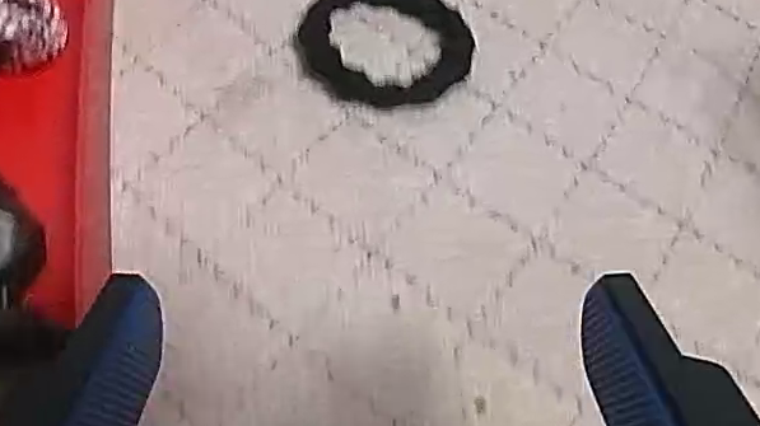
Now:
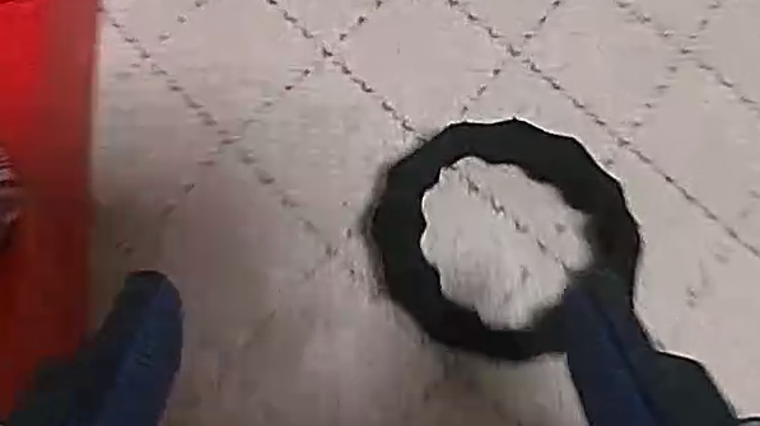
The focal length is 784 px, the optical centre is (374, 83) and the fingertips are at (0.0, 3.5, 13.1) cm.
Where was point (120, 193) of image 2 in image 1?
[131, 29]
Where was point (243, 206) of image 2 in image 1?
[214, 31]
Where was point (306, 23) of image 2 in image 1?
out of view
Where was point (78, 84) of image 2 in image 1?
out of view
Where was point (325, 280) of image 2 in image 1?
[267, 66]
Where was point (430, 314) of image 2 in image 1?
[335, 80]
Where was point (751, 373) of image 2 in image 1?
[558, 124]
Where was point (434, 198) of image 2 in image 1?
[337, 20]
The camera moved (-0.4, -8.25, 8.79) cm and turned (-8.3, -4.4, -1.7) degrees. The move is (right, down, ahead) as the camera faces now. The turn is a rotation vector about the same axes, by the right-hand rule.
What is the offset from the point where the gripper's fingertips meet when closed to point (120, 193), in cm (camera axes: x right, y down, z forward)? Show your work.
In image 1: (131, 29)
Lens distortion: small
Without the rotation = (131, 29) rotated by (8.3, 4.4, 1.7) degrees = (195, -91)
Disparity in y = -91 - 193 = -284 px
Pixels from centre = -91 - 83 = -174 px
Depth = (focal length * move down - pixels from centre * move ahead) / disparity = (784 * (-8.25) - (-174) * 8.79) / (-284) = (-6468 - (-1529.46)) / (-284) = -4938.54 / (-284) = 17.4 cm
Right of the camera: about -5.9 cm
Down from the camera: about 2.6 cm
From the fingertips = (right, down, depth) - fingertips = (-5.9, 2.6, 17.4) - (0.0, 3.5, 13.1) = (-5.9, -0.9, 4.3) cm
Would closing now pinch that exact spot? no
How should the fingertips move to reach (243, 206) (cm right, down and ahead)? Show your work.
In image 1: (214, 31)
Lens distortion: small
Without the rotation = (214, 31) rotated by (8.3, 4.4, 1.7) degrees = (277, -88)
Disparity in y = -88 - 206 = -294 px
Pixels from centre = -88 - 83 = -171 px
Depth = (focal length * move down - pixels from centre * move ahead) / disparity = (784 * (-8.25) - (-171) * 8.79) / (-294) = (-6468 - (-1503.09)) / (-294) = -4964.91 / (-294) = 16.9 cm
Right of the camera = (x - centre x) * depth / focal length = (243 - 374) * 16.9 / 784 = -2.8 cm
Down from the camera = (y - centre y) * depth / focal length = (206 - 83) * 16.9 / 784 = 2.7 cm
From the fingertips = (right, down, depth) - fingertips = (-2.8, 2.7, 16.9) - (0.0, 3.5, 13.1) = (-2.8, -0.8, 3.8) cm
Would closing now pinch that exact spot? no
